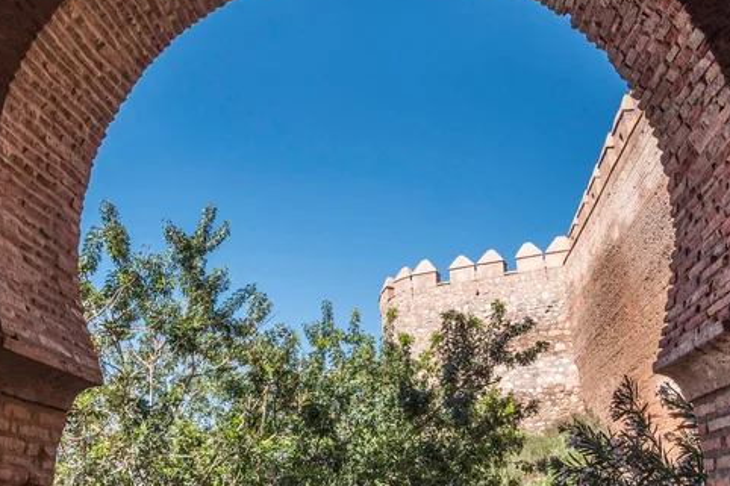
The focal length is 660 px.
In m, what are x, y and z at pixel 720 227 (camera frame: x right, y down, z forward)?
(1.63, -0.07, 2.96)

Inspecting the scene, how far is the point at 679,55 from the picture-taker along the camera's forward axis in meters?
3.30

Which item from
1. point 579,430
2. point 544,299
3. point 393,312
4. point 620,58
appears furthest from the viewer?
point 544,299

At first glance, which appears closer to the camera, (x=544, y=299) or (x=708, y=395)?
(x=708, y=395)

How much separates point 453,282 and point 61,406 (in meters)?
18.5

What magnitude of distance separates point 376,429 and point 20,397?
5613 mm

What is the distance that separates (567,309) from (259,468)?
45.6 feet

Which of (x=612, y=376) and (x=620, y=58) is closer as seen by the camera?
(x=620, y=58)

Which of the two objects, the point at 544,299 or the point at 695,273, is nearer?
the point at 695,273

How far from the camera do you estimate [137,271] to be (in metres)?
9.70

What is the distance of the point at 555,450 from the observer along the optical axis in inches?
582

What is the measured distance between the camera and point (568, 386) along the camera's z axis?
18945 mm

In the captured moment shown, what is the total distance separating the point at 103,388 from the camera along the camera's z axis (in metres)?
8.56

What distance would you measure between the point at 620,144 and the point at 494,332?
5.00 metres

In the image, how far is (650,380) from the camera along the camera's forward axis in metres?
11.0

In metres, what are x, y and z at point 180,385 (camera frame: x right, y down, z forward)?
(-2.50, 1.94, 9.15)

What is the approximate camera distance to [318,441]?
27.1ft

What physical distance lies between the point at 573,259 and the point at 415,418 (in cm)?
1135

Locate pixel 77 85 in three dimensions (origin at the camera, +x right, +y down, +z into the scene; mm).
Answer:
(-1685, -928, 3944)

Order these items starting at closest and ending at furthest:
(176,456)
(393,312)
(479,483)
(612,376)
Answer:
1. (176,456)
2. (479,483)
3. (393,312)
4. (612,376)

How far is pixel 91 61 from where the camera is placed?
3.98 meters

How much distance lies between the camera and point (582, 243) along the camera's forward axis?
1714 centimetres

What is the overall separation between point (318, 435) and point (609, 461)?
3.82m
